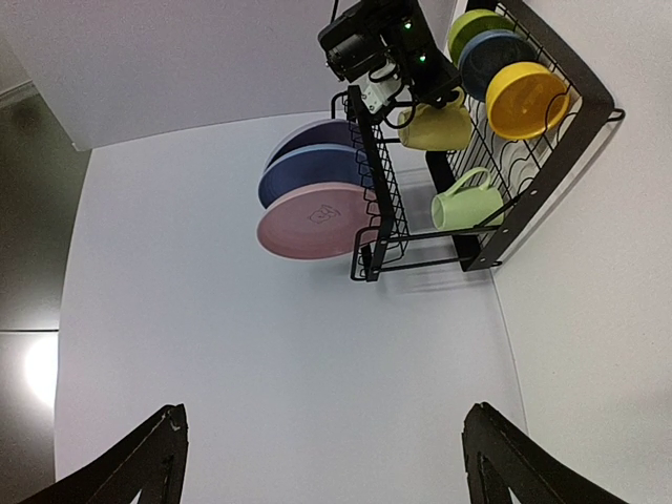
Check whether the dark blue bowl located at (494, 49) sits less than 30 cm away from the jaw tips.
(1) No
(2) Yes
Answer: (1)
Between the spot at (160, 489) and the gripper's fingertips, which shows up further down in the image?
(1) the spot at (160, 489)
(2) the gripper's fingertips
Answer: (1)
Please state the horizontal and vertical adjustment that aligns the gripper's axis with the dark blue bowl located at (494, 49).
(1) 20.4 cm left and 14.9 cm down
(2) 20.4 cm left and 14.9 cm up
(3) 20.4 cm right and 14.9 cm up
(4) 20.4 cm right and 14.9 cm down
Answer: (3)
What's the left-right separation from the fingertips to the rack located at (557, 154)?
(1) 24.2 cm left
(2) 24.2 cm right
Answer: (2)
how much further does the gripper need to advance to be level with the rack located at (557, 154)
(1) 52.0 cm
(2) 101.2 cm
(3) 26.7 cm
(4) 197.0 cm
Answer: (3)
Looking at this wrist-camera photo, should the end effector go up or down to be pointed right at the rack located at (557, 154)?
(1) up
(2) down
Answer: (1)
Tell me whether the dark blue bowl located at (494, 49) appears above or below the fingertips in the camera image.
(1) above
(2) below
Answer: (1)
